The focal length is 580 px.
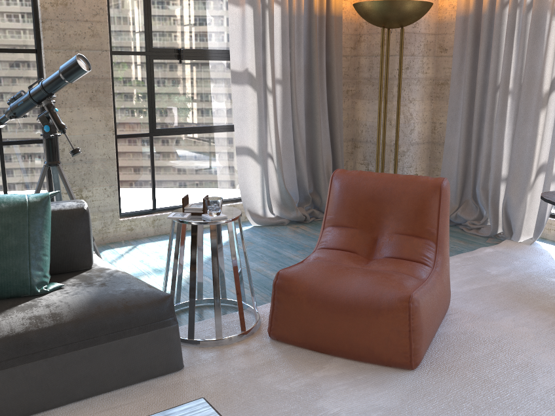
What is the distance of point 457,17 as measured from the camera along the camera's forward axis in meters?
4.95

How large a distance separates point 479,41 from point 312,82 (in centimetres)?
143

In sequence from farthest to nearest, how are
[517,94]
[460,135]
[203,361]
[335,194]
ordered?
[460,135] > [517,94] > [335,194] > [203,361]

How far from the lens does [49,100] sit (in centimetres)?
350

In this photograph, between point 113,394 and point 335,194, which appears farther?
point 335,194

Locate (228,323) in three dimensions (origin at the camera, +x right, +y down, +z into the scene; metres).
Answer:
(-0.26, 0.61, 3.09)

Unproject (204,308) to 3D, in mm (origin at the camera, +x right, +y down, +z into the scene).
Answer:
(-412, 568, 3309)

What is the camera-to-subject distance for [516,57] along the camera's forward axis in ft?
14.6

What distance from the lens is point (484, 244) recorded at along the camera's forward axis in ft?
14.8

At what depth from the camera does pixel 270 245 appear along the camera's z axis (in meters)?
4.48

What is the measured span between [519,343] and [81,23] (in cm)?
347

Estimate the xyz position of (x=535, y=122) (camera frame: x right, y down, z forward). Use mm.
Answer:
(1922, -639, 4292)

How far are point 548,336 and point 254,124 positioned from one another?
281cm

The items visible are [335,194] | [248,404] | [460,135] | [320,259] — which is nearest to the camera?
[248,404]

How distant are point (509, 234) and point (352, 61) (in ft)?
7.11

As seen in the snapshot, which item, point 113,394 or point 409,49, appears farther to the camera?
point 409,49

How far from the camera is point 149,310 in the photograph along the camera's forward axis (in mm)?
2498

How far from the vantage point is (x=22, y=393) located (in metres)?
2.24

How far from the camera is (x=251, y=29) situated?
4696 millimetres

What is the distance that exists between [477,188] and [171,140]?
2.60 metres

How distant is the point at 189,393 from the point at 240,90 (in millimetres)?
2906

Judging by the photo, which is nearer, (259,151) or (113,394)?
(113,394)

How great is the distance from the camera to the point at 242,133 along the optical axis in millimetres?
4862
